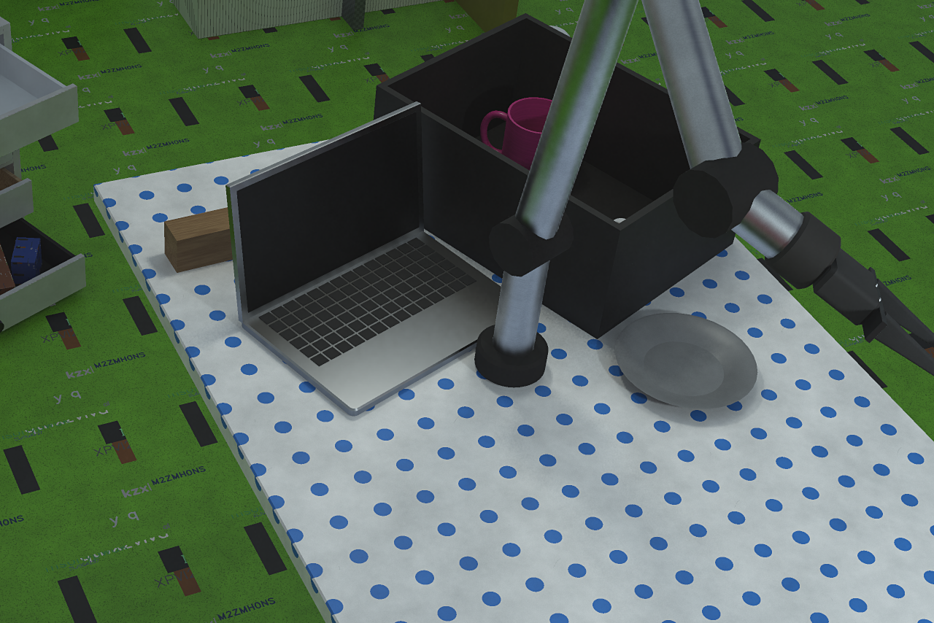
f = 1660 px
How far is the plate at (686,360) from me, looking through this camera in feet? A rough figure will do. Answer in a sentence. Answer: The photo places the plate at (686,360) at a depth of 7 feet.
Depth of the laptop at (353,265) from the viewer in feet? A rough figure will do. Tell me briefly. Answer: The laptop at (353,265) is at a depth of 7 feet.
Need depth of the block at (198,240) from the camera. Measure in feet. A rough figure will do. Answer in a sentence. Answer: From the lens, the block at (198,240) is about 7 feet away.
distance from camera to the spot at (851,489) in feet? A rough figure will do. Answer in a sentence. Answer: From the viewpoint of this photo, the spot at (851,489) is 6 feet away.
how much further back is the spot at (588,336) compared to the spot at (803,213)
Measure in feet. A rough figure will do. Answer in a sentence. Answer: Along the viewing axis, the spot at (588,336) lies beyond the spot at (803,213) by 2 feet.
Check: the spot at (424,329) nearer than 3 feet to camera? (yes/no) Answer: no
